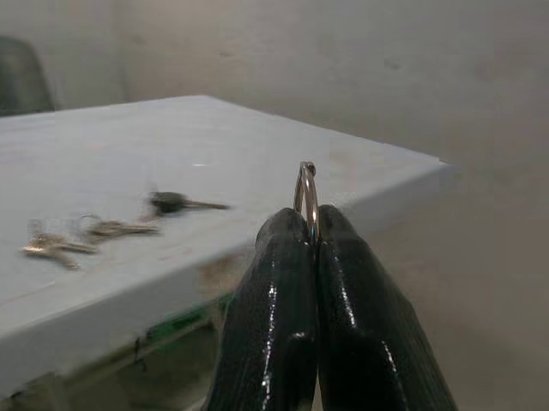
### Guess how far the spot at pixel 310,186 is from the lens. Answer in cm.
Approximately 11.4 cm.

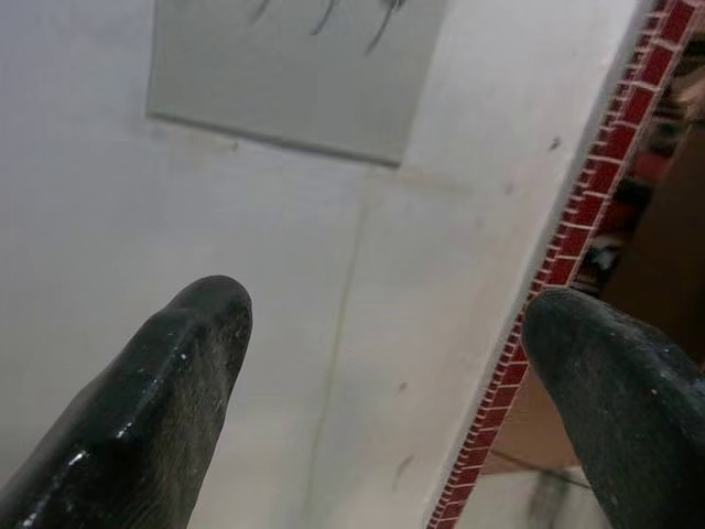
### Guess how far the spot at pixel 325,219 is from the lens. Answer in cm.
Approximately 57.9 cm.

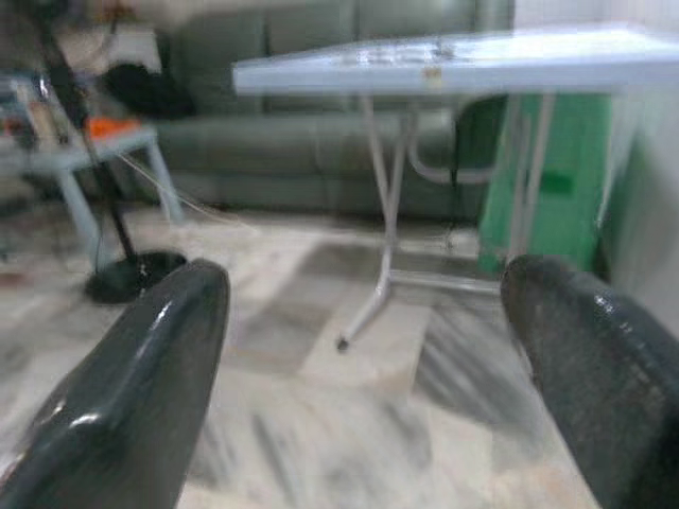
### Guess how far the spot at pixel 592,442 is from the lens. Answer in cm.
Approximately 7.3 cm.

